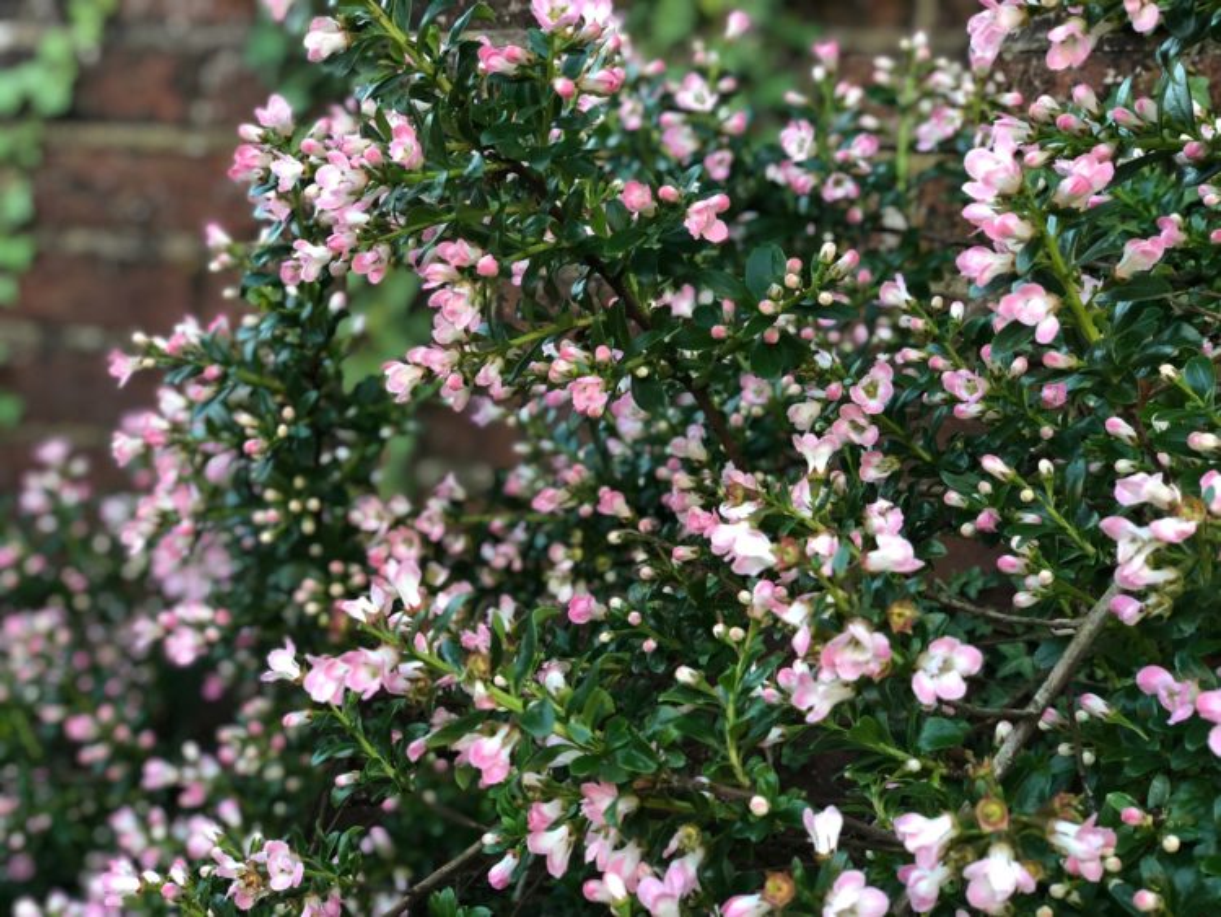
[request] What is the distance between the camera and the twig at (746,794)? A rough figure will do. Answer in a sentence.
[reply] The z-distance from the camera to the twig at (746,794) is 15 inches.
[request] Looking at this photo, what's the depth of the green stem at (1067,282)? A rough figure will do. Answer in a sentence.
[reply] Relative to the camera, the green stem at (1067,282) sits at a depth of 16 inches.
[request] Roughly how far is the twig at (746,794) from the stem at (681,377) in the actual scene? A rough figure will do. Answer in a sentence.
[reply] Between the twig at (746,794) and the stem at (681,377), the distance is 4 inches.
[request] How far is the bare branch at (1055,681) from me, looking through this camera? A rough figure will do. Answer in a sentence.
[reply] Looking through the camera, the bare branch at (1055,681) is about 16 inches away.
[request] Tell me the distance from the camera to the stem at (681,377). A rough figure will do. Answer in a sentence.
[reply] The distance from the camera to the stem at (681,377) is 17 inches.
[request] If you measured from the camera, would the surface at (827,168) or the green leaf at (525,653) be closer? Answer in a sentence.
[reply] Checking the surface at (827,168) against the green leaf at (525,653), the one with less depth is the green leaf at (525,653).
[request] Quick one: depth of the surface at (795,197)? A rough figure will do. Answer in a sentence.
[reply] Along the camera's viewing axis, the surface at (795,197) is 22 inches out.
